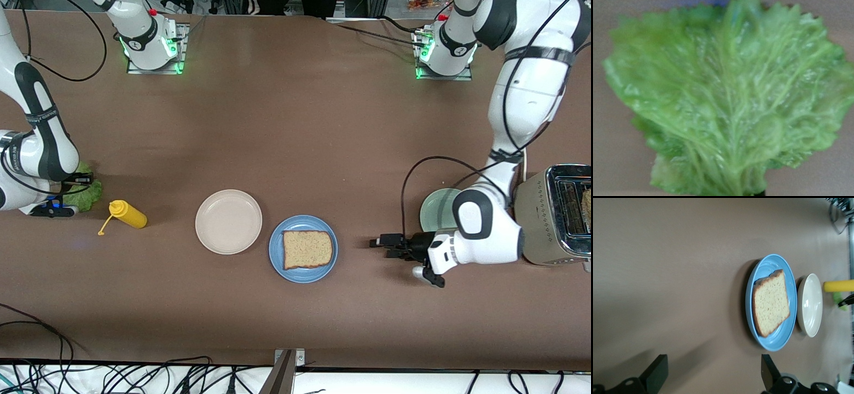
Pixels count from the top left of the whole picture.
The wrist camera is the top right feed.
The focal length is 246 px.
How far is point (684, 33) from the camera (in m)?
0.10
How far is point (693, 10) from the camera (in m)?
0.10
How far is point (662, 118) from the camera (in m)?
0.10
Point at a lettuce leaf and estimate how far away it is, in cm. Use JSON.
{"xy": [735, 106], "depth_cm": 10.9}
